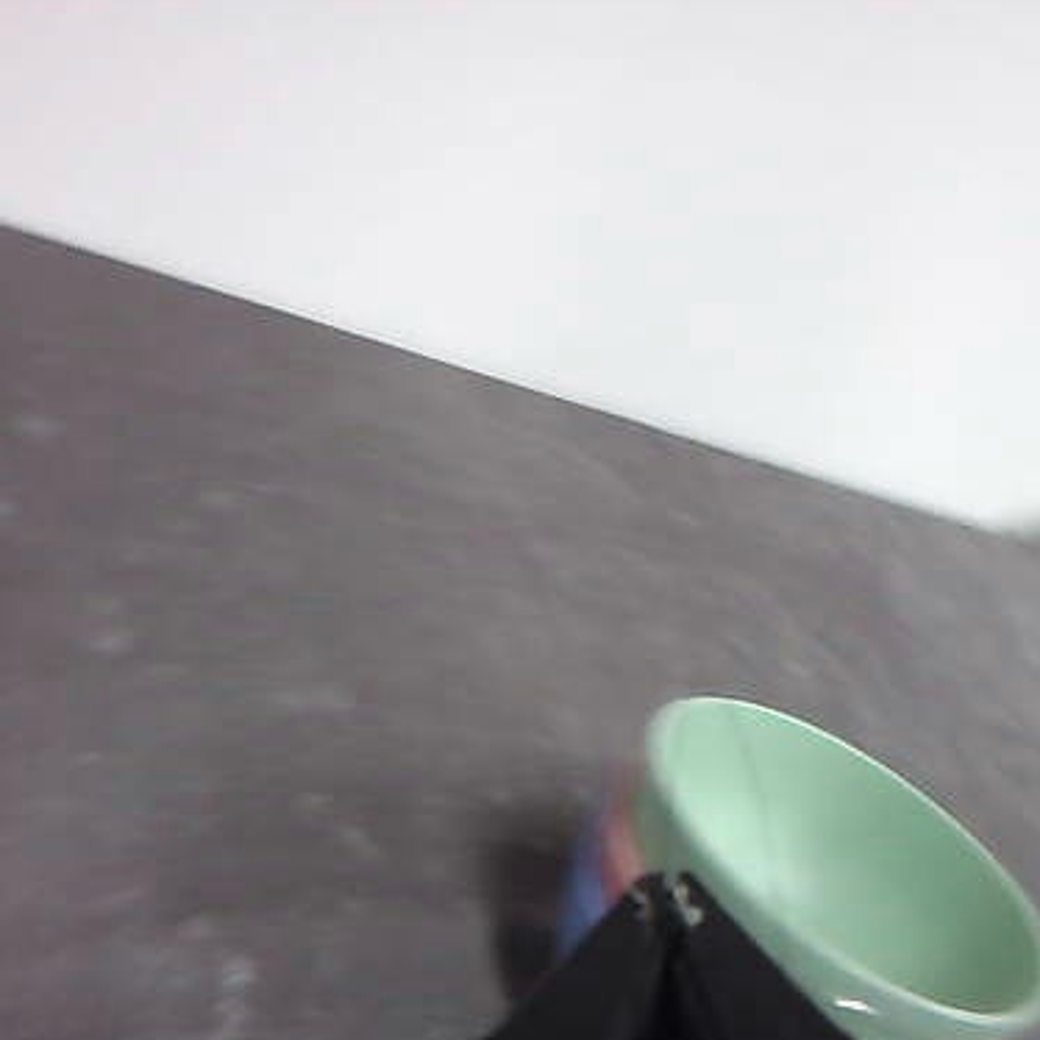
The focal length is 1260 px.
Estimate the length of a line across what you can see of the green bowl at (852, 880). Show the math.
Real span ≈ 14.2 cm
Edge pixels: (654, 721), (1024, 1028)
Span in the image = √((1024 - 654)² + (1028 - 721)²) = 481 px
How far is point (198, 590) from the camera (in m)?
0.53
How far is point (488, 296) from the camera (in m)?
0.81
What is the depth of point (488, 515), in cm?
70.3
